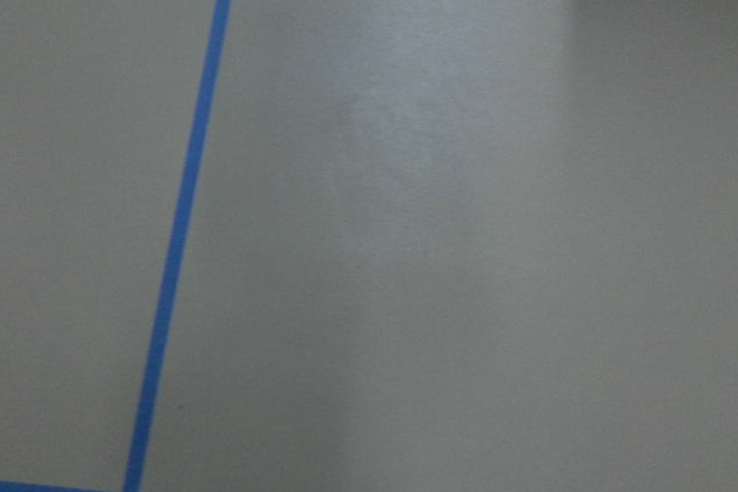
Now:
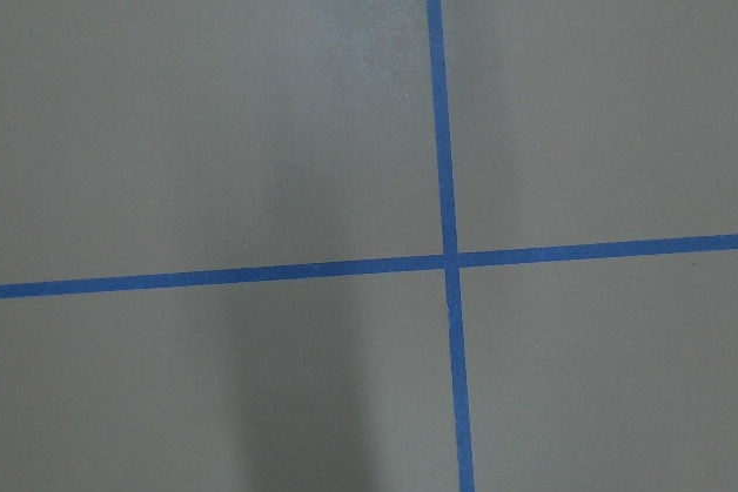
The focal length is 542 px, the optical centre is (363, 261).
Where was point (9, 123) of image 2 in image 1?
[273, 305]
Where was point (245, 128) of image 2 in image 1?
[553, 364]
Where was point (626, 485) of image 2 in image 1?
out of view
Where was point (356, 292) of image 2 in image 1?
out of view
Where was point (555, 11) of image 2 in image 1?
out of view
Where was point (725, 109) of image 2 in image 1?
out of view
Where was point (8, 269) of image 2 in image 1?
[242, 485]
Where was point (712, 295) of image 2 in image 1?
out of view
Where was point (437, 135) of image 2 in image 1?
out of view
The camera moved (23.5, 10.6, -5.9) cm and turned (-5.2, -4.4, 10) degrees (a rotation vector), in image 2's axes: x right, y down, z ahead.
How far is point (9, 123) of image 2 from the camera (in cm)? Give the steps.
Same point in image 1: (273, 305)
Lens distortion: small
Corrected for the turn = (273, 305) rotated by (5.2, 4.4, -10) degrees = (320, 267)
Disparity in x = 320 − 9 = 311 px
Pixels from centre = 320 − 363 = -43 px
Depth = (focal length × move right − pixels from centre × move ahead) / disparity = (542 × 23.5 − (-43) × (-5.9)) / 311 = (12737 − 253.7) / 311 = 12483.3 / 311 = 40.1 cm
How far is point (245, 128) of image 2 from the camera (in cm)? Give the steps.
Same point in image 1: (553, 364)
Lens distortion: small
Corrected for the turn = (553, 364) rotated by (5.2, 4.4, -10) degrees = (610, 278)
Disparity in x = 610 − 245 = 365 px
Pixels from centre = 610 − 363 = 247 px
Depth = (focal length × move right − pixels from centre × move ahead) / disparity = (542 × 23.5 − 247 × (-5.9)) / 365 = (12737 − (-1457.3)) / 365 = 14194.3 / 365 = 38.9 cm
